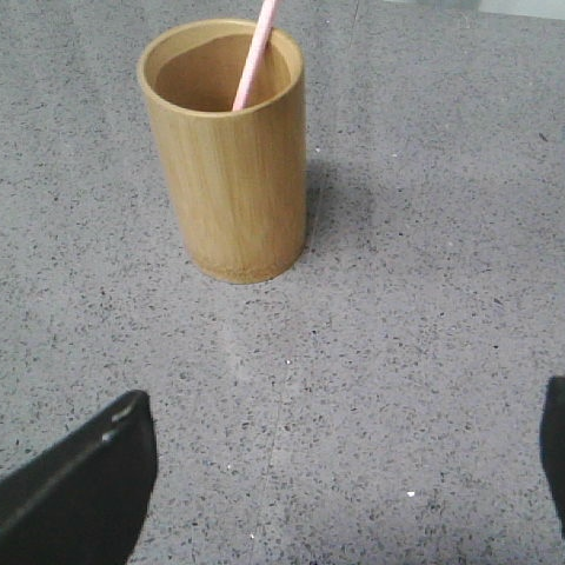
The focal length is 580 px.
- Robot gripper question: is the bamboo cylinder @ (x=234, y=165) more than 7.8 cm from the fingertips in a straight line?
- Yes
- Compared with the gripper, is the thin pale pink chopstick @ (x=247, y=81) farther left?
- Yes
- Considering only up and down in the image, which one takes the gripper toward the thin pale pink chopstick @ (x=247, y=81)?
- Up
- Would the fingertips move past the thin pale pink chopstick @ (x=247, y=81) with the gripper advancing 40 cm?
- Yes
